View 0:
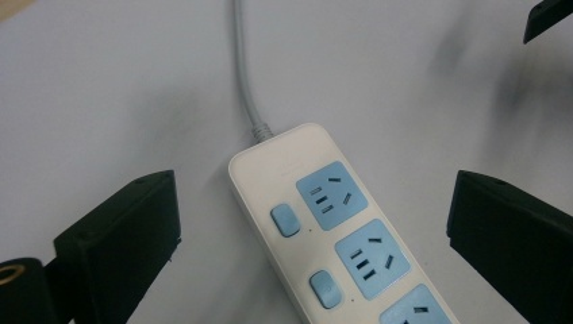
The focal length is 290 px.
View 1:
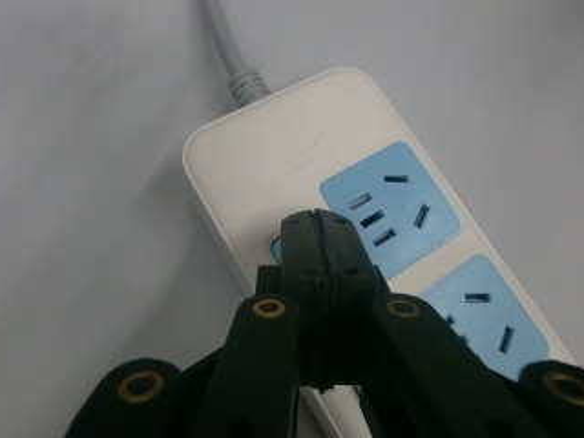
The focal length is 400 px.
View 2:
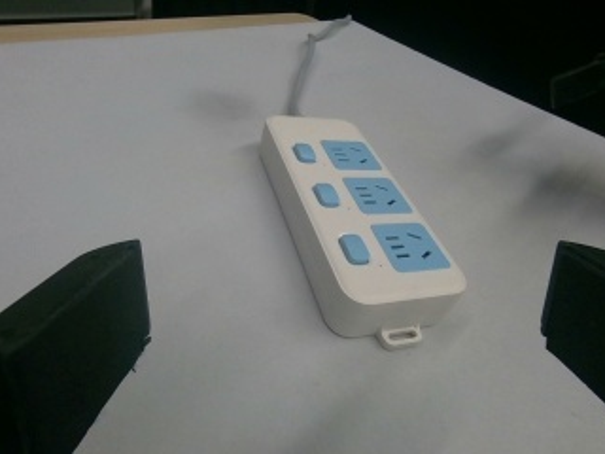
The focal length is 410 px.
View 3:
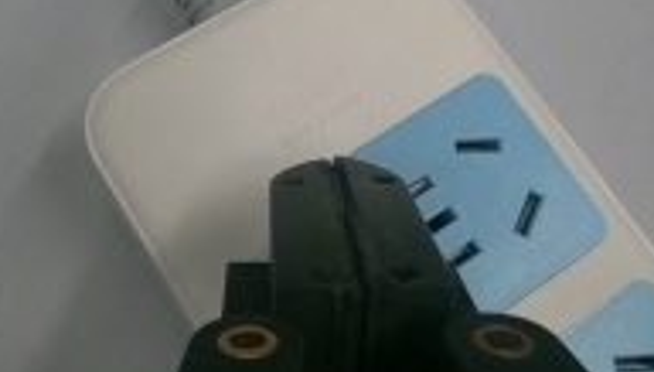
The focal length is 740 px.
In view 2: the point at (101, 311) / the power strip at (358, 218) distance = 16.2 cm
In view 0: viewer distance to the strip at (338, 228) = 16.6 cm
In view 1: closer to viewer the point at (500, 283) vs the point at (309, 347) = the point at (309, 347)
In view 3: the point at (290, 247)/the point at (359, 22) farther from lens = the point at (359, 22)
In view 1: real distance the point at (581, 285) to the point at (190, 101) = 16.6 cm
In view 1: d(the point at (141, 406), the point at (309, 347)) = 3.5 cm
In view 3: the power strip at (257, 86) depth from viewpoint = 12.3 cm
